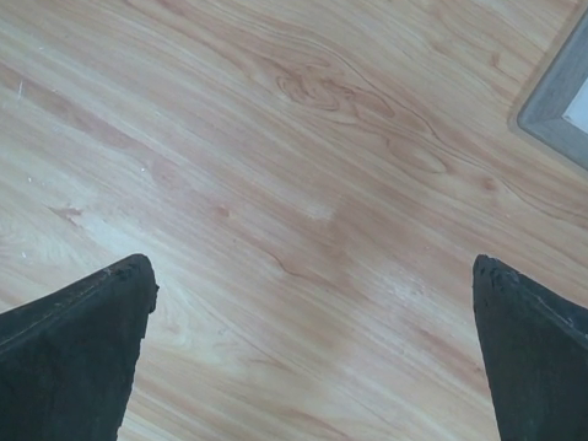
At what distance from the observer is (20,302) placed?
0.393 meters

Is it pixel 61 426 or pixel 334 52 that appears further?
pixel 334 52

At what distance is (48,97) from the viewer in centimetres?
37.8

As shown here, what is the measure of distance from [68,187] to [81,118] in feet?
0.162

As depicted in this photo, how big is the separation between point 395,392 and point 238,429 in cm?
11.5

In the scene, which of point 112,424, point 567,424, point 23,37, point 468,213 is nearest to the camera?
point 567,424

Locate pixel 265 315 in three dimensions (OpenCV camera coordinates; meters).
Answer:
(-0.019, 0.066, 0.374)

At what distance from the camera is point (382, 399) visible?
369 millimetres

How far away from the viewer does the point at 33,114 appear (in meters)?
0.380

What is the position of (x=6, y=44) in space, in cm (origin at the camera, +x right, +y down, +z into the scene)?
(-20.1, -12.4, 37.9)

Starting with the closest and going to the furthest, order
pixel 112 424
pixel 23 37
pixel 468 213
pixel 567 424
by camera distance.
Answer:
pixel 567 424, pixel 112 424, pixel 468 213, pixel 23 37

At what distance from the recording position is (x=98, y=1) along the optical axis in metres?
0.369

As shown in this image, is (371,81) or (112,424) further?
(371,81)

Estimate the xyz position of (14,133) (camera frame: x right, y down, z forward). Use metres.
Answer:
(-0.197, -0.062, 0.383)

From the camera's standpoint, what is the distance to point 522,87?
342 mm

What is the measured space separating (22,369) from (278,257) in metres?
0.281

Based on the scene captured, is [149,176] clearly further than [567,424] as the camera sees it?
Yes

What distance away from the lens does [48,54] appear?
0.376 metres

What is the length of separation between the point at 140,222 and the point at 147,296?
24.0 cm

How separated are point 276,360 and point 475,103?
0.736ft

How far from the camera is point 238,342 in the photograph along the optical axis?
1.238 ft

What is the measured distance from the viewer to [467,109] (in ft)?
1.140

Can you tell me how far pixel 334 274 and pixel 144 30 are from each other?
0.704 ft
